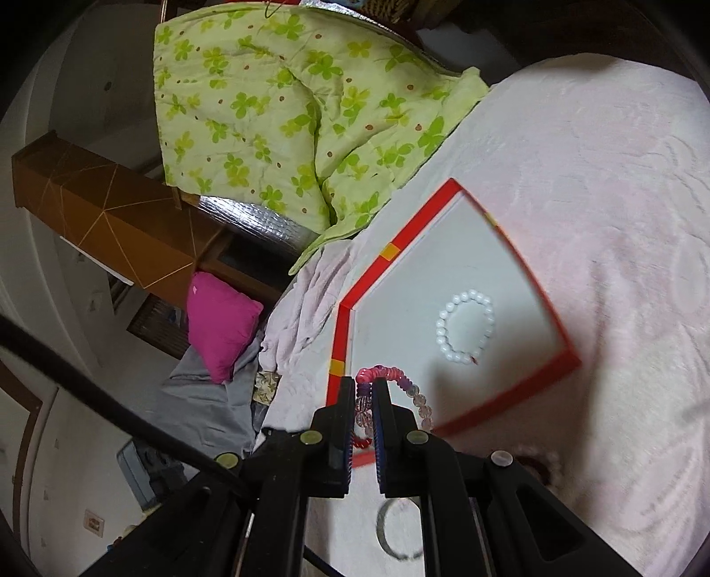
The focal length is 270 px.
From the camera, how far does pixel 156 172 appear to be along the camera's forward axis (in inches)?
108.41

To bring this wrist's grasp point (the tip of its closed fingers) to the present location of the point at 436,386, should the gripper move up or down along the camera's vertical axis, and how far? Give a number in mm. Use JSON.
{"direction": "down", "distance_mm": 25}

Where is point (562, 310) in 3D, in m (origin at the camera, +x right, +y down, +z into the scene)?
(0.138, -0.002, 0.148)

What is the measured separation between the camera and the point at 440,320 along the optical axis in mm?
241

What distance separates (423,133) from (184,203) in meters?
1.106

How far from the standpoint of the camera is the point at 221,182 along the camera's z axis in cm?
86.6

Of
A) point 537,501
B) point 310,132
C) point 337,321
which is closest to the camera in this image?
point 537,501

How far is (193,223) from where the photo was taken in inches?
40.41

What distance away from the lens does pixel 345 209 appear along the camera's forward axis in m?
0.800

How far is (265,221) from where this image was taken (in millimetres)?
1060

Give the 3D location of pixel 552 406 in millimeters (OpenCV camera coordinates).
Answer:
(115, 56, 126)

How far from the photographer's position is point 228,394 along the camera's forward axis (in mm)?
832

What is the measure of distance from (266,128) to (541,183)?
2.704 ft

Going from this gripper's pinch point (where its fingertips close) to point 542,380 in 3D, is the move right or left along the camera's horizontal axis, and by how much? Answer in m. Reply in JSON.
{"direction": "right", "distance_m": 0.103}

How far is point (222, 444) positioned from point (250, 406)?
0.622ft

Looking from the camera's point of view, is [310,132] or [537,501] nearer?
[537,501]

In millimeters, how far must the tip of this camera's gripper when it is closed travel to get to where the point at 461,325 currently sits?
129

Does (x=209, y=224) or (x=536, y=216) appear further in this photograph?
(x=209, y=224)

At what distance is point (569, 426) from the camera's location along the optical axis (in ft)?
0.361

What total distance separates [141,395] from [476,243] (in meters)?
4.617

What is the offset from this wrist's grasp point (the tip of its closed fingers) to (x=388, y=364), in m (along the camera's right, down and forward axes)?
(0.031, 0.019, 0.164)

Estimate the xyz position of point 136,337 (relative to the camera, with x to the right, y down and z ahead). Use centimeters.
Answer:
(-371.9, 41.6, 341.2)

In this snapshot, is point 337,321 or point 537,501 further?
point 337,321

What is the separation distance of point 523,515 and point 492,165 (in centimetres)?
36.2

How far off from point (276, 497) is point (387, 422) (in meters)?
0.046

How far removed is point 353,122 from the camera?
0.652m

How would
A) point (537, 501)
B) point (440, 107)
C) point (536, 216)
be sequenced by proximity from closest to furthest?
point (537, 501), point (536, 216), point (440, 107)
